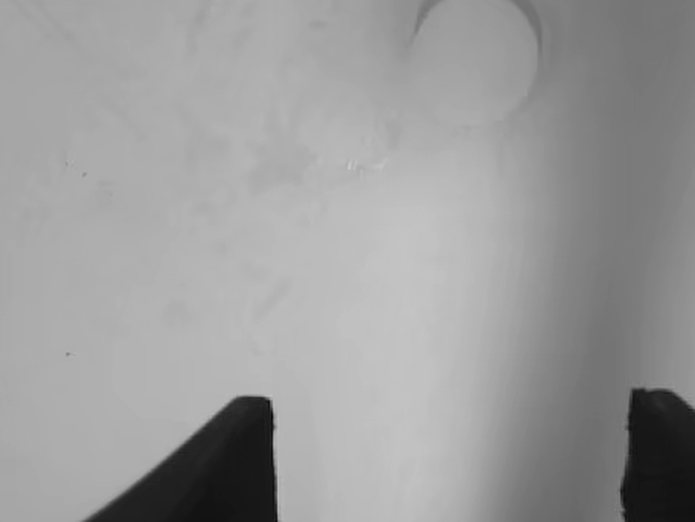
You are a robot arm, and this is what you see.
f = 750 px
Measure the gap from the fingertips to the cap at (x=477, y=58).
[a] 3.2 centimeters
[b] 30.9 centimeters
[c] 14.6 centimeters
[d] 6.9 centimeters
c

